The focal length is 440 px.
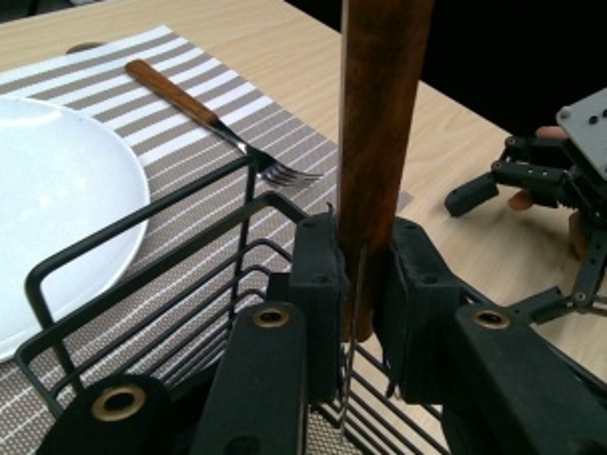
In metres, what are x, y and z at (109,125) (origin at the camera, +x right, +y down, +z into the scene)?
(-0.145, -0.077, 0.331)

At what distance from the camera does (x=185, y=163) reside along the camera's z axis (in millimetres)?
320

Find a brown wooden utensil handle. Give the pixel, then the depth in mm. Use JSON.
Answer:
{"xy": [383, 101], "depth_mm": 67}

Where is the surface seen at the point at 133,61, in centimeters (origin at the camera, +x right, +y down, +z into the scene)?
(-14.3, -14.0, 37.3)

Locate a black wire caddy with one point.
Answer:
(147,247)

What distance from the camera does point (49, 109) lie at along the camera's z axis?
0.304m

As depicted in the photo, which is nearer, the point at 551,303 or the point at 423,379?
the point at 423,379

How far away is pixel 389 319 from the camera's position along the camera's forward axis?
0.088m

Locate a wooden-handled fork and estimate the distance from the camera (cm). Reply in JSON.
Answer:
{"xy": [197, 111], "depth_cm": 34.6}

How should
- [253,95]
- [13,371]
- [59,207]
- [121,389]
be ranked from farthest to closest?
[253,95], [59,207], [13,371], [121,389]

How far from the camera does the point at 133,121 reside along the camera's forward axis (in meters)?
0.339

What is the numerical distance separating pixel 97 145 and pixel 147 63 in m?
0.130

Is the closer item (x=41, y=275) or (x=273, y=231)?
(x=41, y=275)

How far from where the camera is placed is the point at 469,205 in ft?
1.071

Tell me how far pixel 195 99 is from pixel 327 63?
0.162 meters

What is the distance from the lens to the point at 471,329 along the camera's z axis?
0.068 meters

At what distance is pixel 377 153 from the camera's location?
0.243 feet

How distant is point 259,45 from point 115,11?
0.146 meters

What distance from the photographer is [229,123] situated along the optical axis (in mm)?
358

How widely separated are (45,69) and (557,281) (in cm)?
43.5
